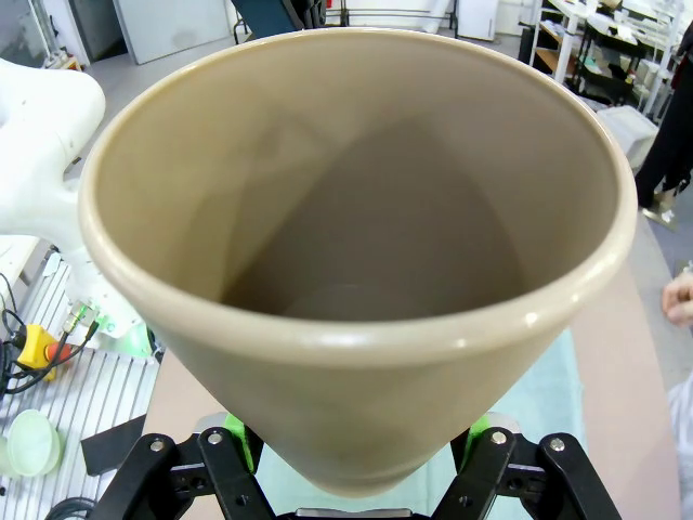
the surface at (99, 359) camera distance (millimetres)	560
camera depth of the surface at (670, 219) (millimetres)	1599
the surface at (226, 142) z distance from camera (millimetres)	104
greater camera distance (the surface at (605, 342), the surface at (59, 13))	surface at (59, 13)
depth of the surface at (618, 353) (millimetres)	374
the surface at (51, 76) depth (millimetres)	369
